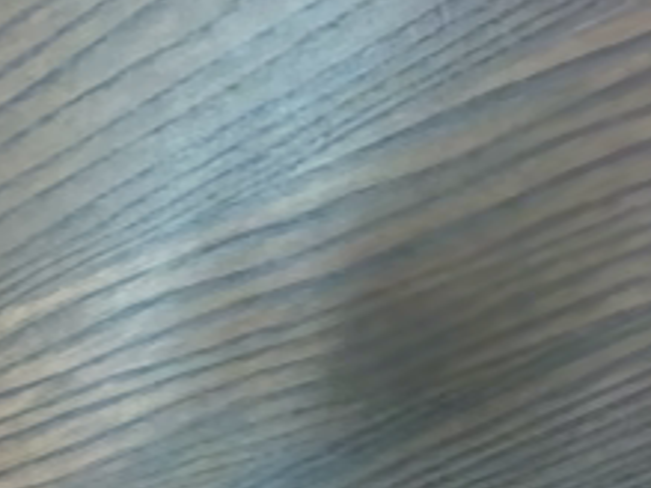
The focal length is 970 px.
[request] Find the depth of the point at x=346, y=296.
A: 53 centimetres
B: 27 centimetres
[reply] B
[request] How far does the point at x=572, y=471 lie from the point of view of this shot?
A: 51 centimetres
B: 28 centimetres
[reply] B
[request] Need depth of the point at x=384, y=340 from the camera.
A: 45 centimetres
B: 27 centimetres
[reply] B
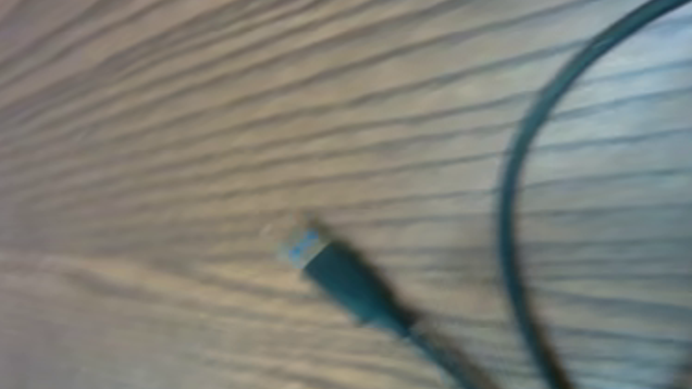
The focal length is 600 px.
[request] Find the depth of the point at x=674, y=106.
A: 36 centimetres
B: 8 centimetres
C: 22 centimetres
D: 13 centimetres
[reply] D
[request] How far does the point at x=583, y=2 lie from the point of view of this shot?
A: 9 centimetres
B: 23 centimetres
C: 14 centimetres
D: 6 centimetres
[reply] C
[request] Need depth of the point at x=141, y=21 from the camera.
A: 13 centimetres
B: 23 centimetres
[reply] B
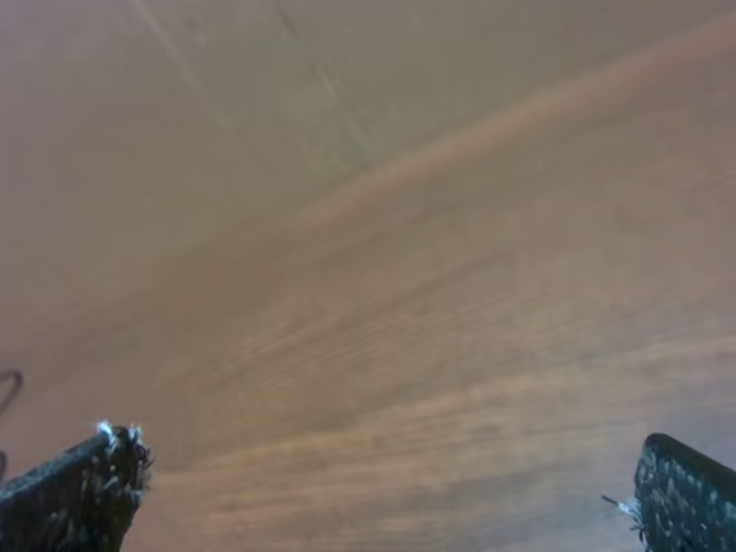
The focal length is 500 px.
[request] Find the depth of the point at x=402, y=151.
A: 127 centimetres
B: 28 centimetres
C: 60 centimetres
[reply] C
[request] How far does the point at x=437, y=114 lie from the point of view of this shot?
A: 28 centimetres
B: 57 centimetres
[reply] B
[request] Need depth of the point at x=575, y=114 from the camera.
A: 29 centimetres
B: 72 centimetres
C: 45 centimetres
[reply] C
